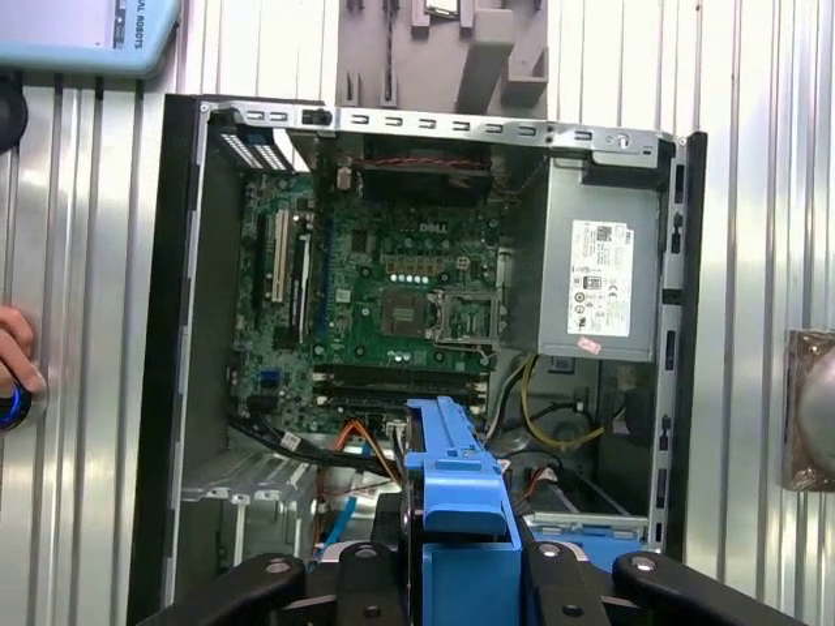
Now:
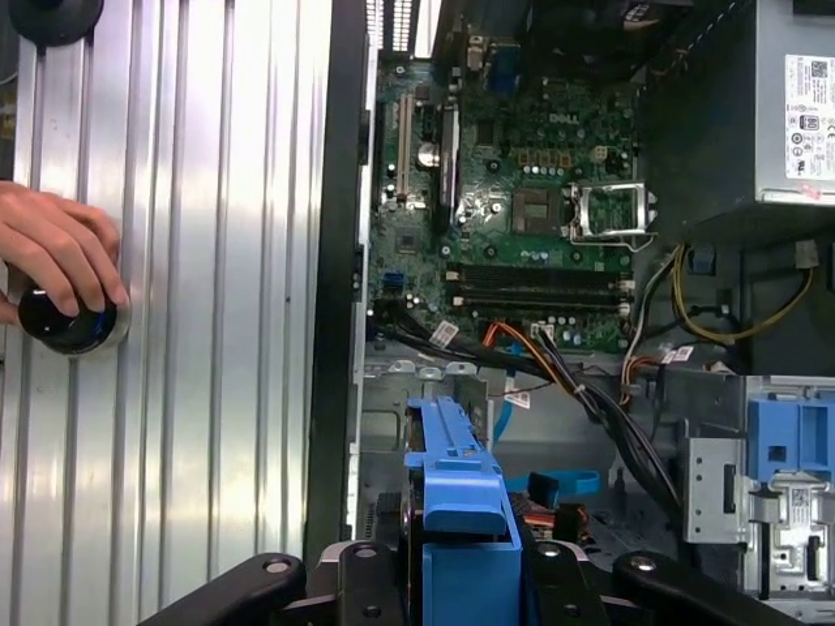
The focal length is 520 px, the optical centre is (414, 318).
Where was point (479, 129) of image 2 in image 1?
[353, 238]
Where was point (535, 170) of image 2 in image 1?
[401, 277]
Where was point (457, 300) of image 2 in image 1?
[320, 399]
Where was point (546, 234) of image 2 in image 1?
[411, 336]
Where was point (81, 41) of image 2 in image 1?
[8, 152]
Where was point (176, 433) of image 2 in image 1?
[86, 500]
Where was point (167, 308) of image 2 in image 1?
[80, 391]
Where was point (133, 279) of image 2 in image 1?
[51, 362]
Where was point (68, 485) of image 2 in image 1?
out of view
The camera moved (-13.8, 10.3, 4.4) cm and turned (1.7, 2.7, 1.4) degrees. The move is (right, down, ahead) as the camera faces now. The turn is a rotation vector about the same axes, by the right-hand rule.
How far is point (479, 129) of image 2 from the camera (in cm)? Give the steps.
Match in image 1: (353, 238)
Lens distortion: small
Without the rotation = (353, 238) rotated by (-1.7, -2.7, -1.4) degrees = (327, 255)
Disparity in x = 327 − 479 = -152 px
Pixels from centre = 327 − 414 = -87 px
Depth = (focal length × move right − pixels from centre × move ahead) ÷ disparity = (520 × (-13.8) − (-87) × 4.4) ÷ (-152) = (-7176 − (-382.8)) ÷ (-152) = -6793.2 ÷ (-152) = 44.7 cm
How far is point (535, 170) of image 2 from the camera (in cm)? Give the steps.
Match in image 1: (401, 277)
Lens distortion: small
Without the rotation = (401, 277) rotated by (-1.7, -2.7, -1.4) degrees = (376, 293)
Disparity in x = 376 − 535 = -159 px
Pixels from centre = 376 − 414 = -38 px
Depth = (focal length × move right − pixels from centre × move ahead) ÷ disparity = (520 × (-13.8) − (-38) × 4.4) ÷ (-159) = (-7176 − (-167.2)) ÷ (-159) = -7008.8 ÷ (-159) = 44.1 cm
